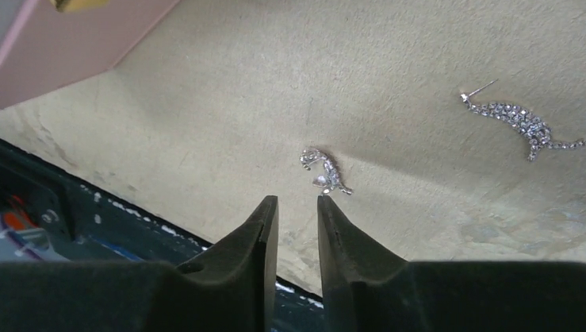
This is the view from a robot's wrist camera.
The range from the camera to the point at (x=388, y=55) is 13.9 cm.
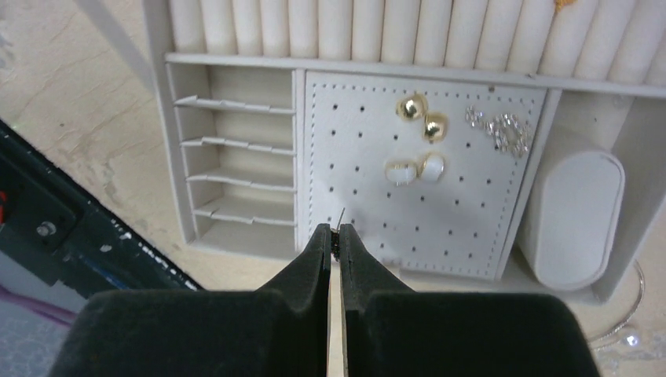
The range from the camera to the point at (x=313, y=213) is 17.5 cm.
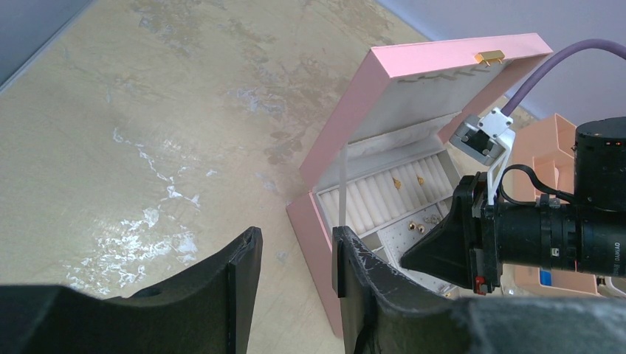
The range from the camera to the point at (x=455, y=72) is 28.5 cm.
